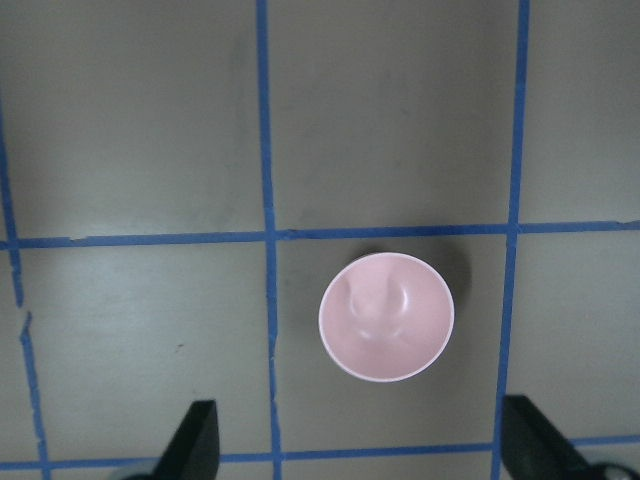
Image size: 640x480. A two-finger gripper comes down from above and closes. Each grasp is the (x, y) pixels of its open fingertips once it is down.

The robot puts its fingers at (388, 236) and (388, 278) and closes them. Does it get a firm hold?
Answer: Yes

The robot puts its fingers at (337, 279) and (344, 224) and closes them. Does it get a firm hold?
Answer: No

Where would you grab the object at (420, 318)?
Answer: [[403, 296], [449, 275]]

